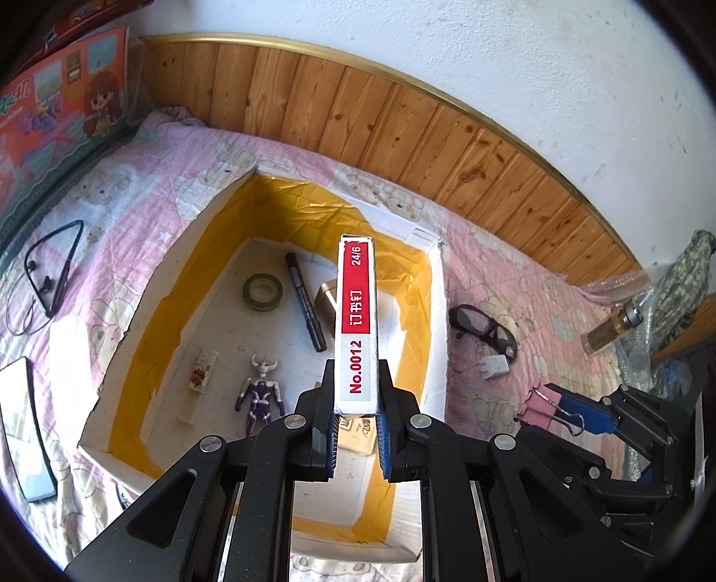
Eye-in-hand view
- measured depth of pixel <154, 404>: 191 millimetres
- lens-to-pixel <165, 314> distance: 191 millimetres
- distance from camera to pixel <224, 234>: 263 millimetres
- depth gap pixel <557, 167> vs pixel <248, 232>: 98 millimetres
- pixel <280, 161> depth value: 459 millimetres
